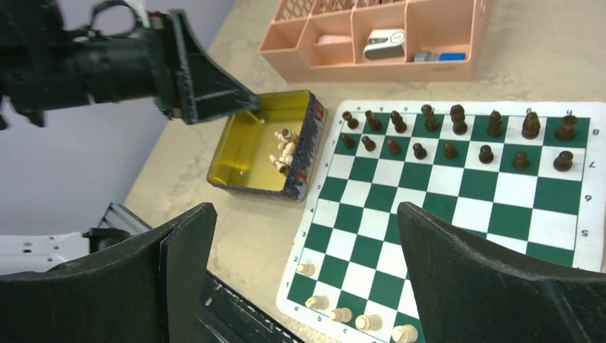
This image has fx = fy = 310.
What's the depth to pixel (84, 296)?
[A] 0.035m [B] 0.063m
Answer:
[B] 0.063m
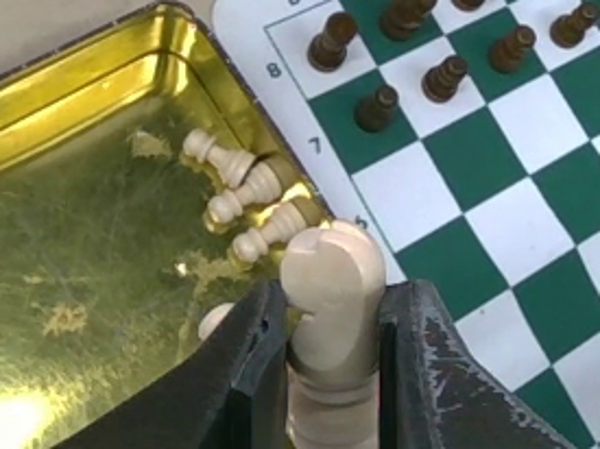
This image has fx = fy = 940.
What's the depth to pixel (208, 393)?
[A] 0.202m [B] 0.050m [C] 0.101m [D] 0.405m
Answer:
[C] 0.101m
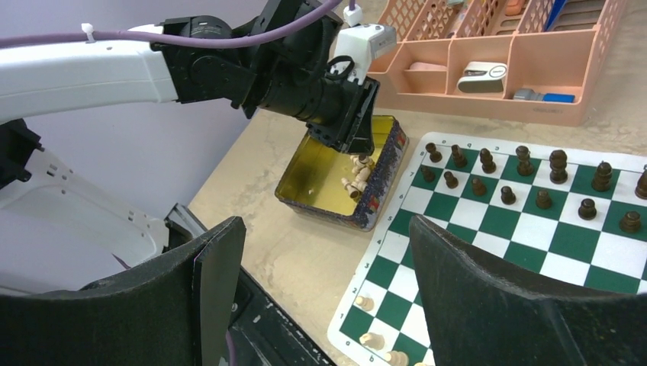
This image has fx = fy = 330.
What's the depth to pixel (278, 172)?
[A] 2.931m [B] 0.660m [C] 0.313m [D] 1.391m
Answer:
[B] 0.660m
